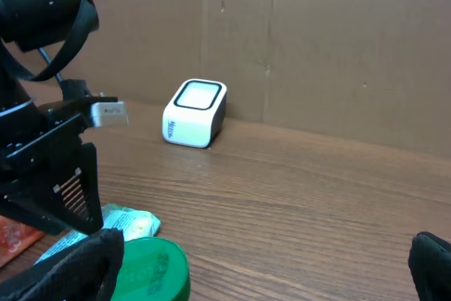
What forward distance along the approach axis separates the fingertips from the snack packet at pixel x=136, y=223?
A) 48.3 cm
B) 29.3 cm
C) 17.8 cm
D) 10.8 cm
C
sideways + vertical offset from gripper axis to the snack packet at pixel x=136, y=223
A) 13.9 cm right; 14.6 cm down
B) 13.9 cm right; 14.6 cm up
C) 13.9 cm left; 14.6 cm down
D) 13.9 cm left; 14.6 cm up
C
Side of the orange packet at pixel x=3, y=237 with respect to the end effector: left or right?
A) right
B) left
B
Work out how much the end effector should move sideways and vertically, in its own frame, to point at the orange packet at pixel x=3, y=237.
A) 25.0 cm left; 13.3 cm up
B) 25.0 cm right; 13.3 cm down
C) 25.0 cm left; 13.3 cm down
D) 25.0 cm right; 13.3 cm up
C
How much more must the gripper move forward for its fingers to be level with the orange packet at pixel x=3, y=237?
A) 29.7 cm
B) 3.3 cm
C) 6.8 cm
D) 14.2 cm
D
